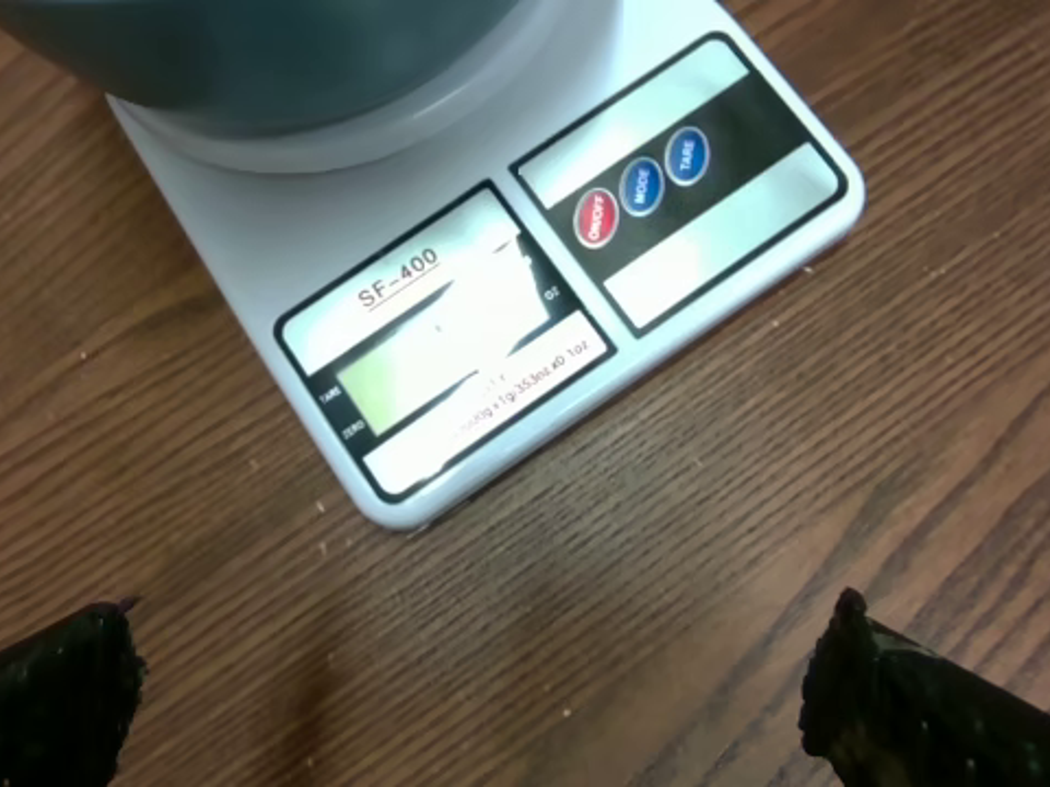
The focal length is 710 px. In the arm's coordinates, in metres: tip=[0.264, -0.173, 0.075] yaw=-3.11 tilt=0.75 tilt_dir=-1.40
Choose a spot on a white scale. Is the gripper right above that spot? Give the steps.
White scale: at (510, 232)
Going straight down, the gripper lands at: (524, 628)
Offset right in the picture ≈ -0.001 m
Offset up in the picture ≈ 0.095 m
Picture right, in the arm's axes = (cos(yaw), sin(yaw)) = (cos(-3.11), sin(-3.11)) = (-1.000, -0.032)
Picture up, in the arm's axes = (-sin(yaw), cos(yaw)) = (0.032, -1.000)
Move = offset right × picture right + offset up × picture up = -0.001 × (-1.000, -0.032) + 0.095 × (0.032, -1.000) = (0.004, -0.095) m
Target = tip + move = (0.264, -0.173) + (0.004, -0.095) = (0.268, -0.268) m
Length of the move = √(0.004² + (-0.095)²) = 0.095 m
Lined up (within 0.02 m)? 0.095 ≥ 0.02, so no
